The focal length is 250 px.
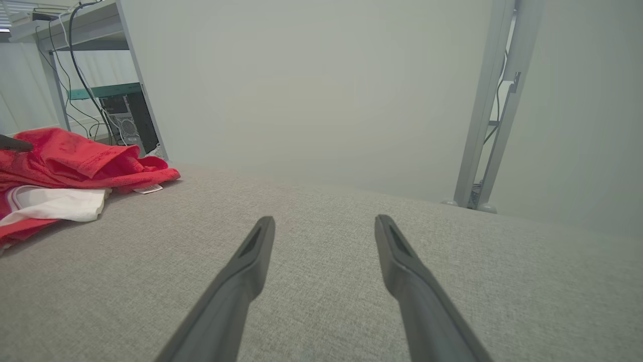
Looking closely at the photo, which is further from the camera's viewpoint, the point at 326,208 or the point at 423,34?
the point at 423,34

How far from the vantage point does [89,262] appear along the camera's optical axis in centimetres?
20.7

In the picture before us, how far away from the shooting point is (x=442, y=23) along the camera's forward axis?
1.406 ft

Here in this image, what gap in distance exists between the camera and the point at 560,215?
0.469 m

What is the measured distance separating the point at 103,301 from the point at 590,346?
30.2 cm

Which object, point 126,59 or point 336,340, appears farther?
point 126,59

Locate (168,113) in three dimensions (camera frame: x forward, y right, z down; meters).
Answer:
(0.821, -0.505, -0.293)

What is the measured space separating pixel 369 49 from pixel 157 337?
0.557 metres

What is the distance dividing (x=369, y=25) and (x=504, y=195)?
439 mm

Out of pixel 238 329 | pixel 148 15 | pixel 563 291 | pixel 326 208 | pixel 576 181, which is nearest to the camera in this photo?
pixel 238 329

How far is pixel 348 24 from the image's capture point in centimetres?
49.2

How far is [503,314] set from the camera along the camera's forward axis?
0.147 meters

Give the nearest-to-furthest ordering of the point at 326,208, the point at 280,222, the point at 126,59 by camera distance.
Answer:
the point at 280,222 < the point at 326,208 < the point at 126,59

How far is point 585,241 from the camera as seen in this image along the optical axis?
21.7 cm

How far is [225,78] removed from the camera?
0.669 meters

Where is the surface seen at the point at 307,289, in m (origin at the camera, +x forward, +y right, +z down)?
(0.170, -0.009, 0.060)

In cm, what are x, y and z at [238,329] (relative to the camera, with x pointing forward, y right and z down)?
(7.0, -2.3, 3.6)

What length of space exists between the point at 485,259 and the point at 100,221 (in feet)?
1.253

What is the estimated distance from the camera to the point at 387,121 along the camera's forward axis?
1.765ft

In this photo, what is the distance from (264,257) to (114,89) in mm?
1745

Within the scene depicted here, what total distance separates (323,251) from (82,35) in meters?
1.364

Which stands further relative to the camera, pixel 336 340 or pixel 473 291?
pixel 473 291

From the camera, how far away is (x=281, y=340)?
0.455 feet
